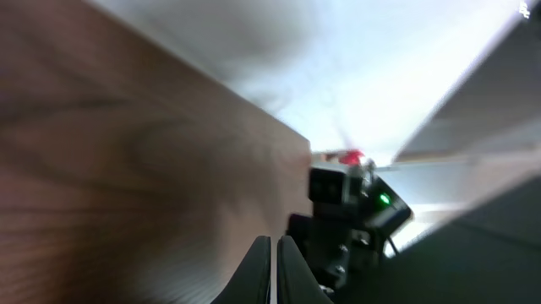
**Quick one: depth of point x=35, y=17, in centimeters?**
16.6 cm

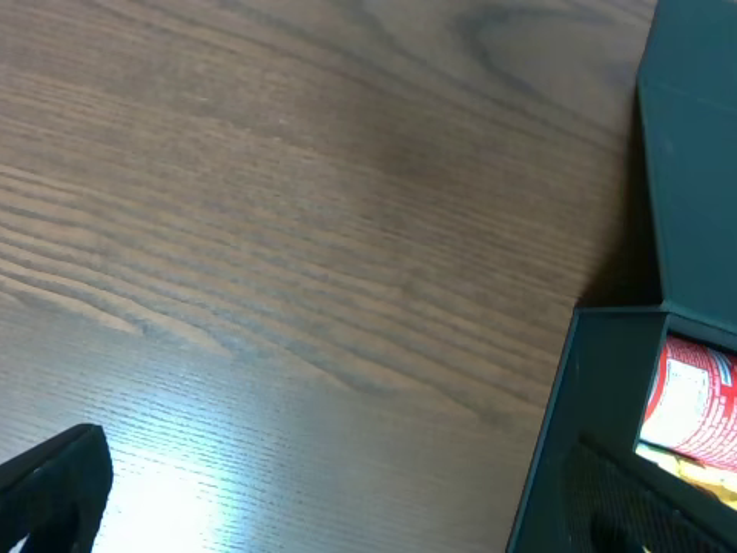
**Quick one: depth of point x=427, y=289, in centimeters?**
32.6 cm

